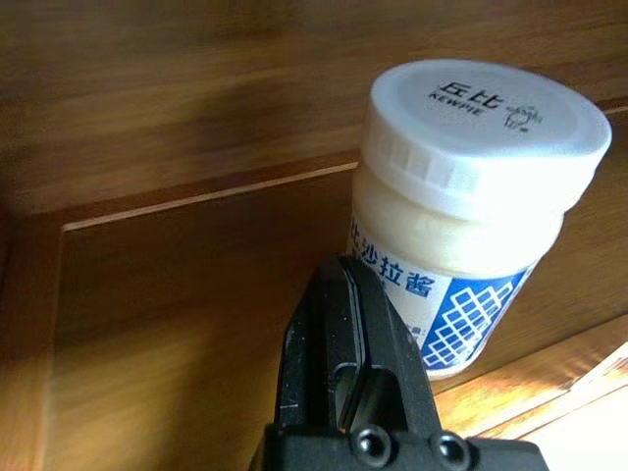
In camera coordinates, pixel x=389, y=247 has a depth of 9.6 cm.
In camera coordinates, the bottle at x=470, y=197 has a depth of 7.8 cm.
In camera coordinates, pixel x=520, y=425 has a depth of 12.6 cm.
